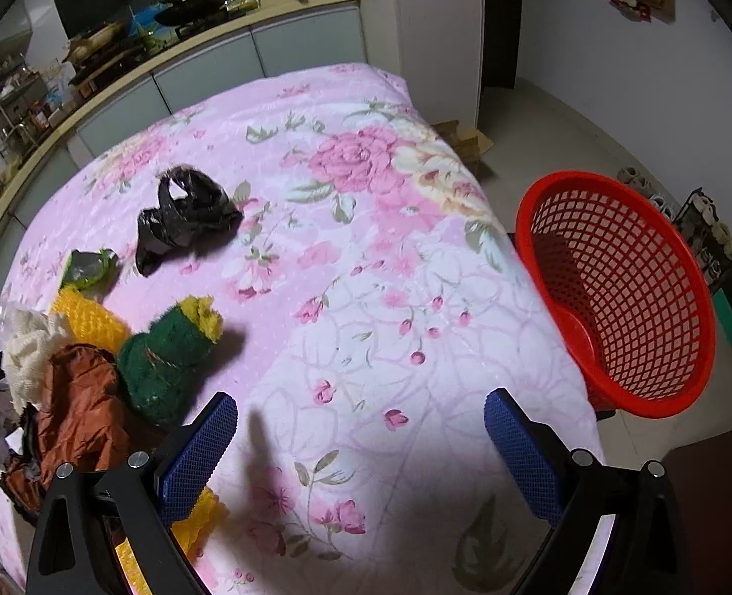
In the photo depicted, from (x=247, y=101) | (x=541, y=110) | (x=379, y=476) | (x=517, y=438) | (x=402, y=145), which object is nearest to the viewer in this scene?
(x=517, y=438)

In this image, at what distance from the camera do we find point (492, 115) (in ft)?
4.844

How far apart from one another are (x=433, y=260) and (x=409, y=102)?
0.727 feet

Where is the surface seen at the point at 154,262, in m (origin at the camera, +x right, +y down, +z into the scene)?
(-0.149, -0.026, 0.180)

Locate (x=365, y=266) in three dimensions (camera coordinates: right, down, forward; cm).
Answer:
(0.0, -1.6, 15.6)

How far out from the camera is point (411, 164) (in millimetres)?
193

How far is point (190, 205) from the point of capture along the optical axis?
0.162 m

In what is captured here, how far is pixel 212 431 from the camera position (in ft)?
0.280

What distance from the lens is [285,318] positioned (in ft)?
0.483

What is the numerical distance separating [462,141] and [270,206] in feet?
3.124

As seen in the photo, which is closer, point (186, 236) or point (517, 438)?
point (517, 438)

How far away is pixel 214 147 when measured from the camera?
250 millimetres

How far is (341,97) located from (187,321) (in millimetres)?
269

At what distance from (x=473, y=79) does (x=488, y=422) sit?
1.157 meters

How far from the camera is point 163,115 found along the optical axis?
0.787 m

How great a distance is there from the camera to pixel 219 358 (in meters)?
0.140

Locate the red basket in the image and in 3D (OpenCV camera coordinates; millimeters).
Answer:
(614,301), at (287, 1, 271)

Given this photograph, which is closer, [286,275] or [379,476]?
[379,476]
